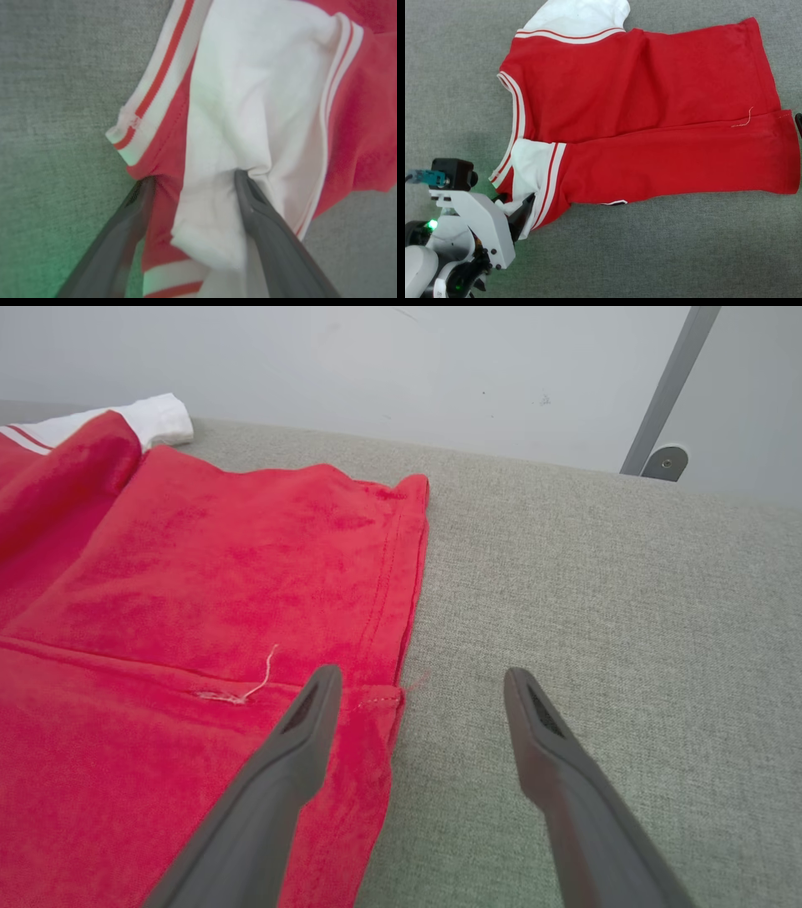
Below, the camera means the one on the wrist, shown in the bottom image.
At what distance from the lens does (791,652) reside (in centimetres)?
18.5

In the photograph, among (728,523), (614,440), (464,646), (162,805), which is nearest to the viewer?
(162,805)

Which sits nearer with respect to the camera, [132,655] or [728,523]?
[132,655]

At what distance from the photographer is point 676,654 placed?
7.23 inches

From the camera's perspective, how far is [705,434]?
480 mm

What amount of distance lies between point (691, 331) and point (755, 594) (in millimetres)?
310

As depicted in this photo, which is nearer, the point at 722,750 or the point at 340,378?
the point at 722,750

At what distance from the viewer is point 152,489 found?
22.6 cm

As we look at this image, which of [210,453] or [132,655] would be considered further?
[210,453]

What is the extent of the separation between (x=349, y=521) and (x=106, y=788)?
15.7 cm

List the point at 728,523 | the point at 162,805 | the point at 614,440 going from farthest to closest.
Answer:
the point at 614,440 > the point at 728,523 > the point at 162,805

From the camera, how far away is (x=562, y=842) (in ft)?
0.23

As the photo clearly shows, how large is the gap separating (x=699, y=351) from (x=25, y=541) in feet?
1.88

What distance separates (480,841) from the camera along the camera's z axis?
0.464ft

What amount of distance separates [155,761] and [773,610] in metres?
0.29

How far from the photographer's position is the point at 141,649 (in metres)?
0.17

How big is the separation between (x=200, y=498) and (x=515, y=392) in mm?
348

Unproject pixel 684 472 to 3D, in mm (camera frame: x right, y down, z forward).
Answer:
(372, -176, 522)

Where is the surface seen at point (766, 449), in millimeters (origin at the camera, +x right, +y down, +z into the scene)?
(448, -193, 475)

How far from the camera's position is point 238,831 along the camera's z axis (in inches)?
2.50

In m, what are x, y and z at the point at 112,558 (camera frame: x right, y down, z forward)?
(-0.136, -0.023, 0.196)

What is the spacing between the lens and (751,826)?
141 mm

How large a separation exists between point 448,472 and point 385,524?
7.6 cm
